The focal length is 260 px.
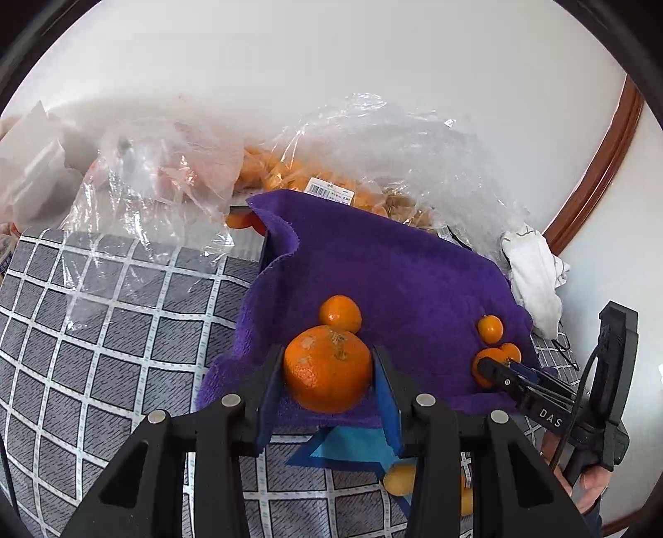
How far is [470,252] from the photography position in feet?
1.038

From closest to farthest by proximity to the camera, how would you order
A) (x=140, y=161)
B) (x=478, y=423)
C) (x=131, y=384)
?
(x=478, y=423) < (x=131, y=384) < (x=140, y=161)

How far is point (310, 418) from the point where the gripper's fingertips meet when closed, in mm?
41

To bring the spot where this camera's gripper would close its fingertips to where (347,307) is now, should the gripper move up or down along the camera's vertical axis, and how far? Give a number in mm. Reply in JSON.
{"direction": "up", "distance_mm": 20}

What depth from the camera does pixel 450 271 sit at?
313mm

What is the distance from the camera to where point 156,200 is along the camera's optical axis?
18.0cm

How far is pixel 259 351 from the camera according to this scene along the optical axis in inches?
5.42

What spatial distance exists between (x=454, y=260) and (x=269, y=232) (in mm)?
245

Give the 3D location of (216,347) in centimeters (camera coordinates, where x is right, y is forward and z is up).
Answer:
(-7.5, 15.6, -4.0)

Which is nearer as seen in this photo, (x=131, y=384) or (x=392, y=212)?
(x=131, y=384)

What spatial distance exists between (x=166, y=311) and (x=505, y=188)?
49.1cm

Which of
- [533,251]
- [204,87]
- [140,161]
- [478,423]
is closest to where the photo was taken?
[478,423]

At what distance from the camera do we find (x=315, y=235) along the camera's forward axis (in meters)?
0.253

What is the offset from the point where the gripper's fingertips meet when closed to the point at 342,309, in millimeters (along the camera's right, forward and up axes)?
(10, 52, 19)

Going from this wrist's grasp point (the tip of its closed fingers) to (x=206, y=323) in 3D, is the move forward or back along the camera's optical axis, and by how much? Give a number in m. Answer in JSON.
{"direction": "forward", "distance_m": 0.033}

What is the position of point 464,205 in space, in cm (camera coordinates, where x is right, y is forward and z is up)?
(22.2, 35.7, 13.3)

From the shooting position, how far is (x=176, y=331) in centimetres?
15.5

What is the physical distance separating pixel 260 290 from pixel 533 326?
413 millimetres

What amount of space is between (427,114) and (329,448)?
344 mm

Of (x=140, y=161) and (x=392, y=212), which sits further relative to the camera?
(x=392, y=212)

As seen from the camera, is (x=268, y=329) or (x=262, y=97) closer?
(x=268, y=329)

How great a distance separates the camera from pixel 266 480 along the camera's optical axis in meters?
0.118

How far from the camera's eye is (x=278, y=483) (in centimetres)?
11.9

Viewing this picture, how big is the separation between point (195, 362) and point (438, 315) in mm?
234

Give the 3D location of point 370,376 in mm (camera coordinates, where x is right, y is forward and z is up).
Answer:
(18, 104, -39)

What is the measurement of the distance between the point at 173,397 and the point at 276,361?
0.290 feet

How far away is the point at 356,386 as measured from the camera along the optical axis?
0.321ft
